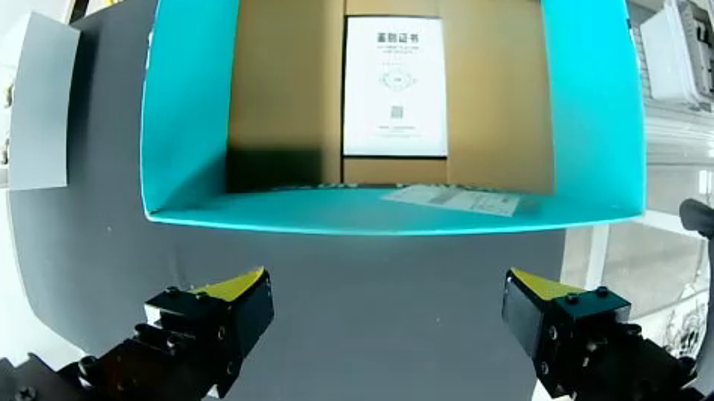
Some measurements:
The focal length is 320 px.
The white printed sheet at (395, 85) has a width of 11.3 cm.
The distance from the camera to the white printed sheet at (395, 85) is 34.7 cm.
The camera is separated from the teal shoebox at (184, 64) by 23.8 cm.
